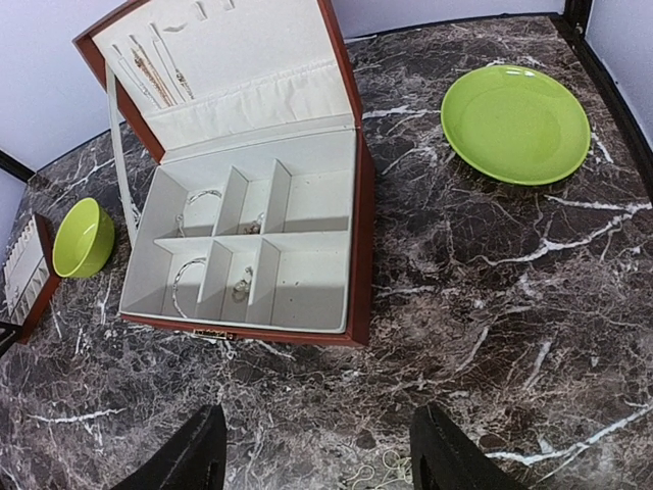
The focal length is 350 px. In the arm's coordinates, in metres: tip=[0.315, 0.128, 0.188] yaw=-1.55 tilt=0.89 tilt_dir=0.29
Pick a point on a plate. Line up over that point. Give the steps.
Plate: pixel (515, 123)
Where the gripper would land: (392, 398)
Offset right in the image ≈ 0.148 m
Offset up in the image ≈ 0.233 m
Image right, in the arm's axes = (cos(yaw), sin(yaw)) = (cos(-1.55), sin(-1.55)) = (0.021, -1.000)
Image up, in the arm's axes = (-sin(yaw), cos(yaw)) = (1.000, 0.021)
Move = offset right × image right + offset up × image up = 0.148 × (0.021, -1.000) + 0.233 × (1.000, 0.021) = (0.236, -0.143) m
Goal = tip + move = (0.315, 0.128) + (0.236, -0.143) = (0.551, -0.015) m
Distance to move = √(0.236² + (-0.143)²) = 0.276 m
Lined up before moving (within 0.02 m)? 0.276 ≥ 0.02, so no
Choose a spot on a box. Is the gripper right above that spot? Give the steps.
Box: pixel (358, 255)
Where the gripper would land: (392, 398)
Offset right in the image ≈ -0.011 m
Offset up in the image ≈ 0.102 m
Image right, in the arm's axes = (cos(yaw), sin(yaw)) = (cos(-1.55), sin(-1.55)) = (0.021, -1.000)
Image up, in the arm's axes = (-sin(yaw), cos(yaw)) = (1.000, 0.021)
Move = offset right × image right + offset up × image up = -0.011 × (0.021, -1.000) + 0.102 × (1.000, 0.021) = (0.102, 0.013) m
Goal = tip + move = (0.315, 0.128) + (0.102, 0.013) = (0.417, 0.141) m
Distance to move = √(0.102² + 0.013²) = 0.103 m
Lined up (within 0.02 m)? 0.103 ≥ 0.02, so no
